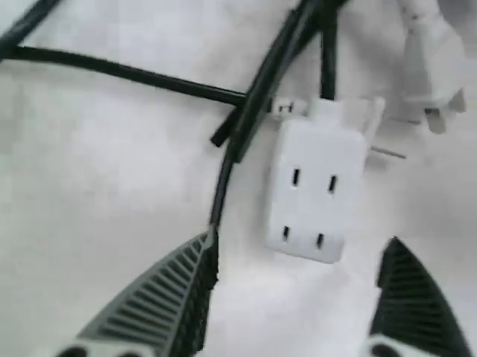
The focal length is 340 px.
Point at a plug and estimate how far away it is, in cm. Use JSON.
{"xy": [320, 155], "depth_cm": 11.0}
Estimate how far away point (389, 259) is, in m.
0.11
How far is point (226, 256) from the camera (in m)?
0.15
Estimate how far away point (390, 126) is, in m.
0.13
